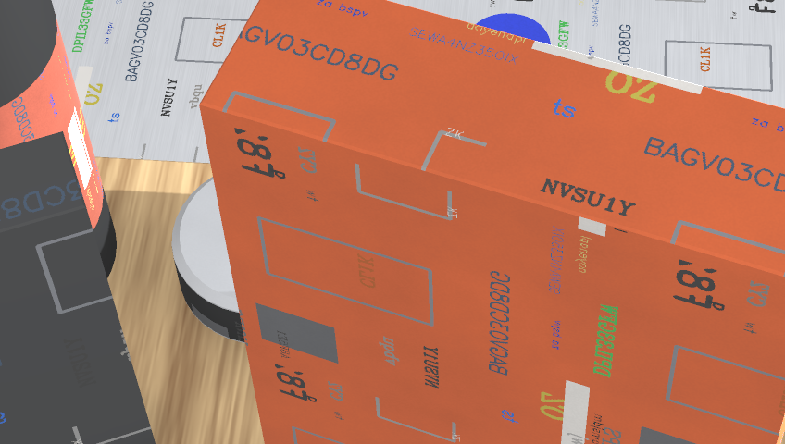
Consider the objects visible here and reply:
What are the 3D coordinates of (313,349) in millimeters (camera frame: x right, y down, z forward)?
(-29, 46, 670)

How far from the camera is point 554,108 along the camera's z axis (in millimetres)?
565

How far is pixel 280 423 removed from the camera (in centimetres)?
72.9

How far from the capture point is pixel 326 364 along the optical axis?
26.62 inches

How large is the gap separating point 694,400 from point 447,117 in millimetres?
125

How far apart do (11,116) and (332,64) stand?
0.706 feet

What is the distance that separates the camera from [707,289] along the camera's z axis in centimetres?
54.8

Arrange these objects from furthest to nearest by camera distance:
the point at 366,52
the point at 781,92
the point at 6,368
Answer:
1. the point at 781,92
2. the point at 6,368
3. the point at 366,52

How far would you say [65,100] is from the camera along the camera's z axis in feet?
2.553

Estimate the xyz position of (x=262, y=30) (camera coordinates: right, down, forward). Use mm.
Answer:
(-41, -61, 588)

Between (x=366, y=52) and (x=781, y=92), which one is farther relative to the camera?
(x=781, y=92)

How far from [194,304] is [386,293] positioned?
0.801ft

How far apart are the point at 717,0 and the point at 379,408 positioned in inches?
50.83

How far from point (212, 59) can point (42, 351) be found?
1.174 metres

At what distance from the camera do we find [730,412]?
59.7 cm

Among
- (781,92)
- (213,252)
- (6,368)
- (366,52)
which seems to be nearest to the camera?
(366,52)

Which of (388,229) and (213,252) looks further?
(213,252)

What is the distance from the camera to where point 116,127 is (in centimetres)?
183.2

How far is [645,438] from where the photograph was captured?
63.1cm

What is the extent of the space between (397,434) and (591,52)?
1.209 metres

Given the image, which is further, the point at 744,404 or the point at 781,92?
the point at 781,92

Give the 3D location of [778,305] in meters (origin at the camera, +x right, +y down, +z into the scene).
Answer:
(0.112, 0.024, 0.540)

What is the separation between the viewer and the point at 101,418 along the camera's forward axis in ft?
2.548
